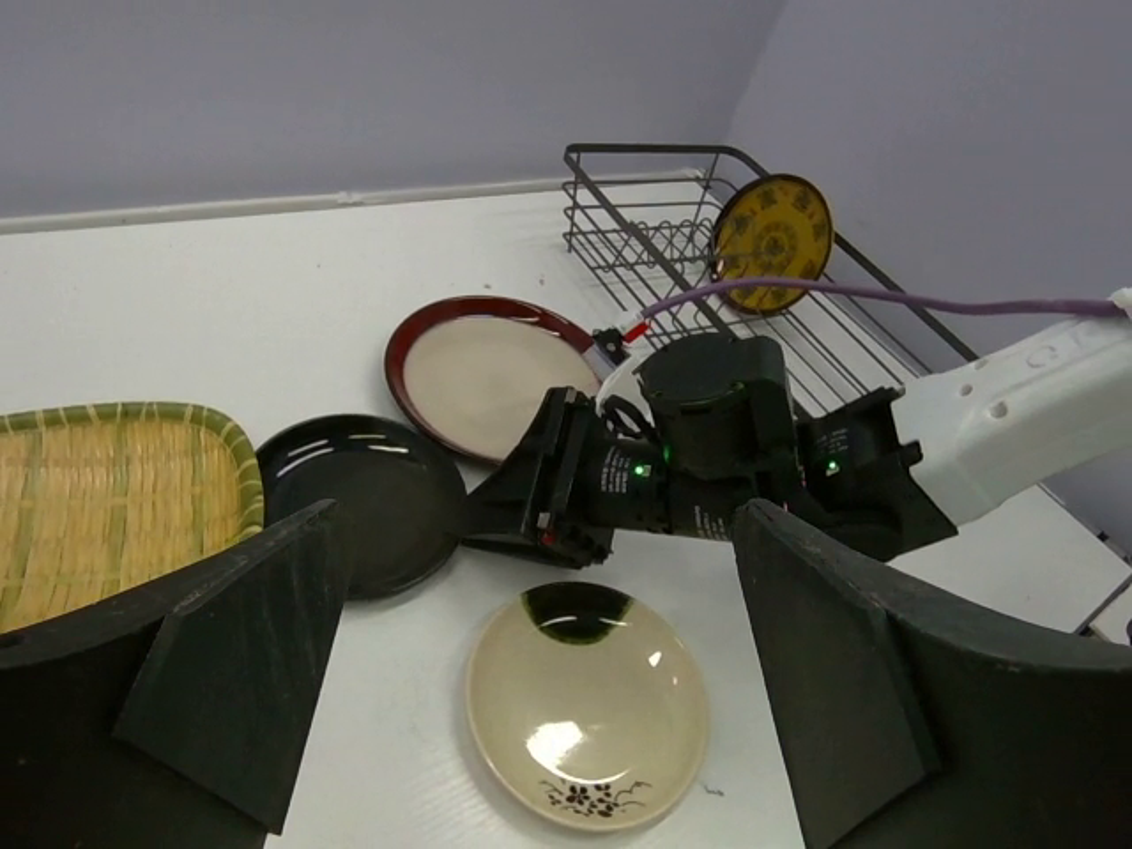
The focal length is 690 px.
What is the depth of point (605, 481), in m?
0.401
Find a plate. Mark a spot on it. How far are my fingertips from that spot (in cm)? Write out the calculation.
Where the fingertips would meet: pixel (543, 510), depth ≈ 14.9 cm
Plate: pixel (588, 699), depth ≈ 42.8 cm
Ahead = object depth − fingertip depth = 42.8 − 14.9 = 27.9 cm
Right of the fingertips ≈ 1.6 cm
Down from the fingertips ≈ 14.8 cm
Distance = √(ahead² + right² + down²) = √(27.9² + 1.6² + 14.8²) = 31.6 cm
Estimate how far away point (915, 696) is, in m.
0.075
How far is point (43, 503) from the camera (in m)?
0.401
